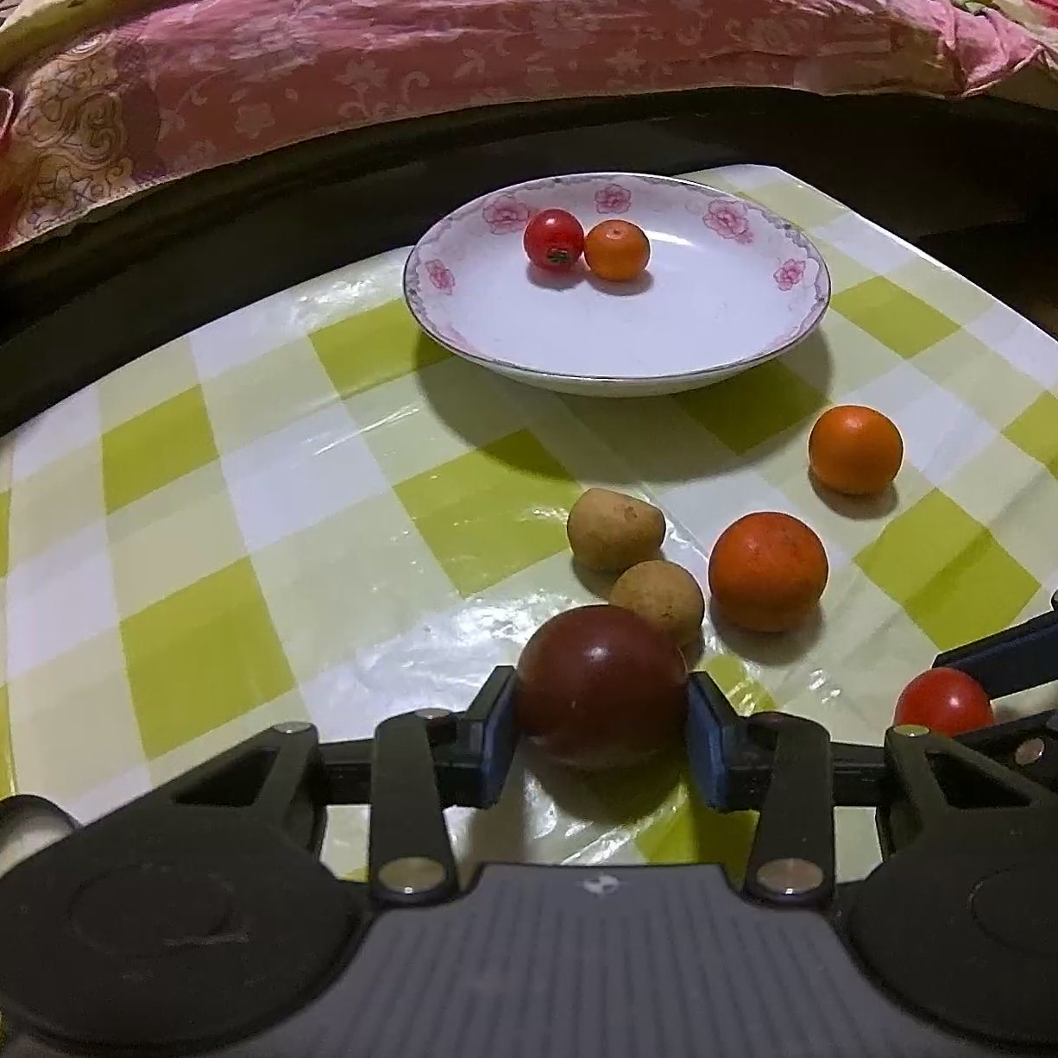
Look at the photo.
* **Distance (the white flower-rimmed plate seen at (735, 284), the small red tomato seen at (947, 701)) (mm):** 218
* **the small orange fruit seen at (769, 569) physical width (mm):** 34
* **less depth (the small orange fruit seen at (769, 569) vs the small red tomato seen at (947, 701)):** small red tomato
